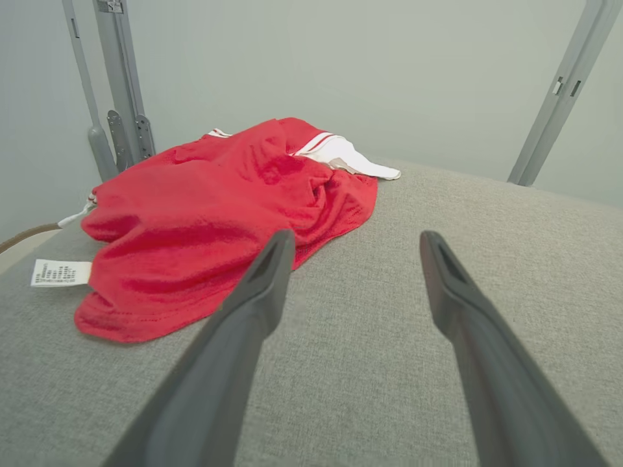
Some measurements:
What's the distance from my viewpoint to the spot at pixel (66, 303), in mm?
230 mm
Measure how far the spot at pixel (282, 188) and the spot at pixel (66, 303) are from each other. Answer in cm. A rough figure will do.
19 cm
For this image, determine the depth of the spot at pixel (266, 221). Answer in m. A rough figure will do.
0.25 m
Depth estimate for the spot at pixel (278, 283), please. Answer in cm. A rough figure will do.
9 cm
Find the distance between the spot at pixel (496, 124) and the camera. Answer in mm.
686 mm
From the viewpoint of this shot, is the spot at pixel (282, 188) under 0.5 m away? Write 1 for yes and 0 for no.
1
